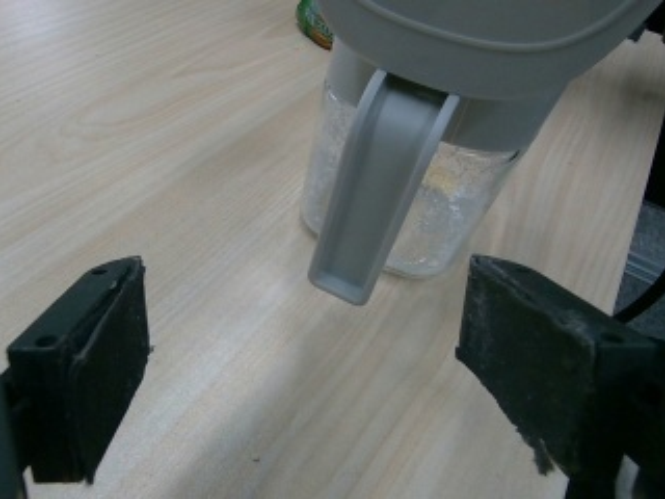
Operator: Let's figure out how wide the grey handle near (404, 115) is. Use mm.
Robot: 21
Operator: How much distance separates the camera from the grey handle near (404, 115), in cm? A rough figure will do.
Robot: 12
